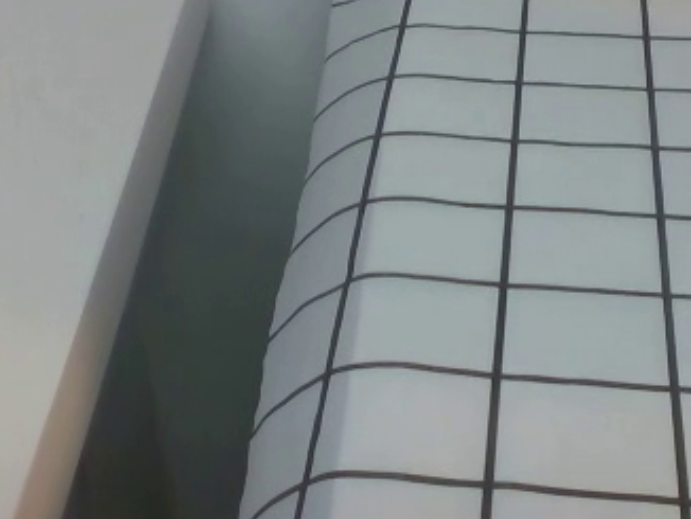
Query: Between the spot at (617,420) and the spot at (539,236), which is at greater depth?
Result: the spot at (539,236)
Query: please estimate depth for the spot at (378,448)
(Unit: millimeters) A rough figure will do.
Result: 331 mm
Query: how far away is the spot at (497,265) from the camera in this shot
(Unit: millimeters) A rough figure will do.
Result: 387 mm
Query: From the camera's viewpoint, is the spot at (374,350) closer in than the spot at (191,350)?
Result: yes
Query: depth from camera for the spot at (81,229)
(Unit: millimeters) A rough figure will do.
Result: 412 mm
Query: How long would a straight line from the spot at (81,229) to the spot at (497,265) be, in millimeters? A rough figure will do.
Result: 133 mm
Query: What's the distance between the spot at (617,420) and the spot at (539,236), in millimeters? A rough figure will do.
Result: 82 mm
